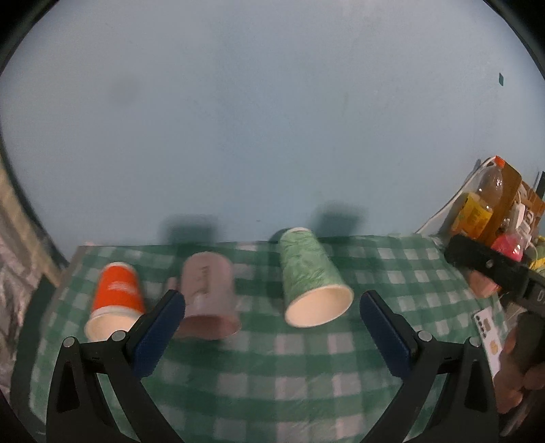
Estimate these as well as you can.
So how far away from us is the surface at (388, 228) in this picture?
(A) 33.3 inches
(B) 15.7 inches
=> B
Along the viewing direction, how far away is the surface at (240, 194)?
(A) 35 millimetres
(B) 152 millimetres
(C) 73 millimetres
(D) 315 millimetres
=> D
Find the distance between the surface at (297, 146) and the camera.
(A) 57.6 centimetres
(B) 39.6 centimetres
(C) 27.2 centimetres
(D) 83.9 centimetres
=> C
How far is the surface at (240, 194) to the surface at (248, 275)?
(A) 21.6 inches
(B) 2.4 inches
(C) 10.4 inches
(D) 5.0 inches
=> D
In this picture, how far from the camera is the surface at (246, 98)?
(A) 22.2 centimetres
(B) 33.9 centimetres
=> A
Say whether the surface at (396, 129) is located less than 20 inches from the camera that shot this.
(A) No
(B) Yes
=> B
